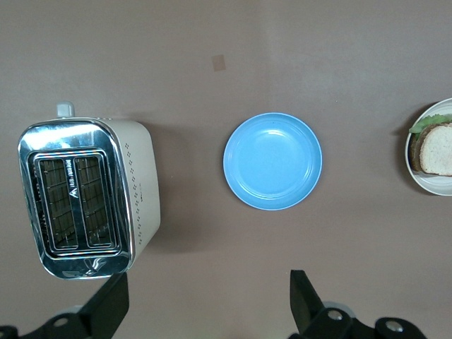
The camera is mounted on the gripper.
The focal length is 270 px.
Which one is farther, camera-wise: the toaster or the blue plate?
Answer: My answer is the blue plate.
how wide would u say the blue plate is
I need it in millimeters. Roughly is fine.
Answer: 199 mm or so.
